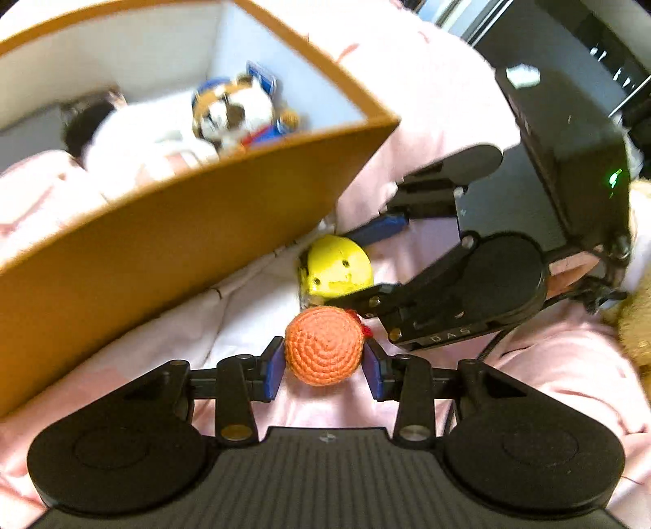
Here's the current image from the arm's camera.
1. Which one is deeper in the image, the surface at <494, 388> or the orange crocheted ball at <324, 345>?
orange crocheted ball at <324, 345>
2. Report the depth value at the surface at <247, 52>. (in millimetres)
210
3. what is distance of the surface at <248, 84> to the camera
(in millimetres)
211
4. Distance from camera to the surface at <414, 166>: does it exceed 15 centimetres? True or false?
true
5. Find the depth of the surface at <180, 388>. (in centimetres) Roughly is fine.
8
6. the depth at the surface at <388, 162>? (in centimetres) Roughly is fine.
23
